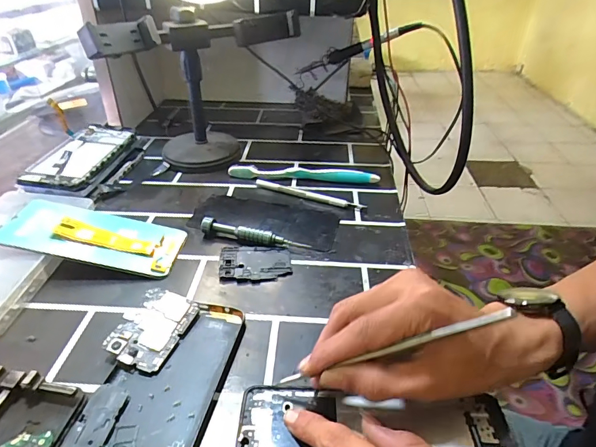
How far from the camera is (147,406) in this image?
0.841ft

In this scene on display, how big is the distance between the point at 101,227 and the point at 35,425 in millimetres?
192

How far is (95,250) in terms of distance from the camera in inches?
14.23

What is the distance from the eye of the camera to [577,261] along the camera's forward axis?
1595 millimetres

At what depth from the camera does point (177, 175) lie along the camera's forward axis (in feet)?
1.68

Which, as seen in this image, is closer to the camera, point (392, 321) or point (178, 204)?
point (392, 321)

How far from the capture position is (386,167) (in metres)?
0.55

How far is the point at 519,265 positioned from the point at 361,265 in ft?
4.74

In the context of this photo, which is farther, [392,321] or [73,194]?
[73,194]

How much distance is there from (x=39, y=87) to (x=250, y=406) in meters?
2.22

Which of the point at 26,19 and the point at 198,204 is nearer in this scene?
the point at 198,204

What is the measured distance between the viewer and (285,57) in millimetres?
599

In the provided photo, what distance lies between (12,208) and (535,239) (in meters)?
1.83

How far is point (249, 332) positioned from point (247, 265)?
7.2 cm

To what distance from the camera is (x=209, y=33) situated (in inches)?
18.84

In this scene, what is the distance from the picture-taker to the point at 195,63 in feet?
1.58

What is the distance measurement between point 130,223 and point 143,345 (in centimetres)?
15.6

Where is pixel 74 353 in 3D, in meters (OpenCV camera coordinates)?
(-0.165, 0.096, 0.294)

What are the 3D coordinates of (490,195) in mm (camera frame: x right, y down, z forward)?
(943, -137, 1991)

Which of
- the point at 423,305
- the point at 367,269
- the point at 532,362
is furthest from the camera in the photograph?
the point at 367,269

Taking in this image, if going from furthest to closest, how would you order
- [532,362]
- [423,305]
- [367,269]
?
[367,269]
[532,362]
[423,305]

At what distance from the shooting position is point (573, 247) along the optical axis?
1.66 m

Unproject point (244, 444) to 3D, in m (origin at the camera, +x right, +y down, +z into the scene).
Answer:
(-0.032, 0.130, 0.236)
